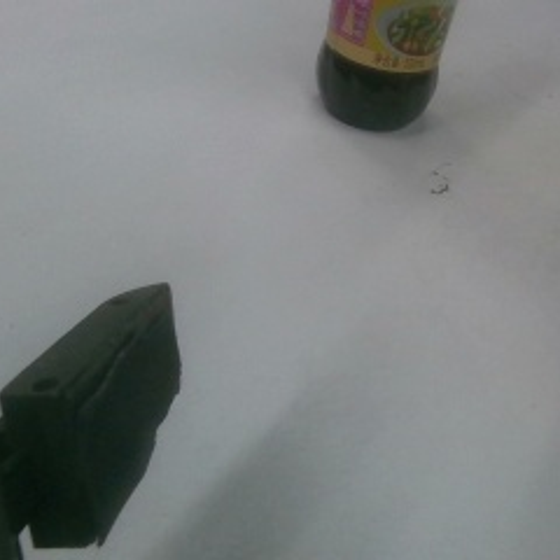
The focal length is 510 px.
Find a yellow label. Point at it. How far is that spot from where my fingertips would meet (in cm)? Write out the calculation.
Where the fingertips would meet: at (369, 313), depth ≈ 11.4 cm
Yellow label: at (386, 33), depth ≈ 23.3 cm
Forward = object depth - fingertip depth = 23.3 - 11.4 = 11.9 cm
Right of the fingertips ≈ 1.8 cm
Down from the fingertips ≈ -12.1 cm
Straight-line distance = √(forward² + right² + down²) = √(11.9² + 1.8² + (-12.1)²) = 17.1 cm
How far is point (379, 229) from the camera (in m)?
0.222
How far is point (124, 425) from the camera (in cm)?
7.6
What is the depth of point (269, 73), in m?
0.300
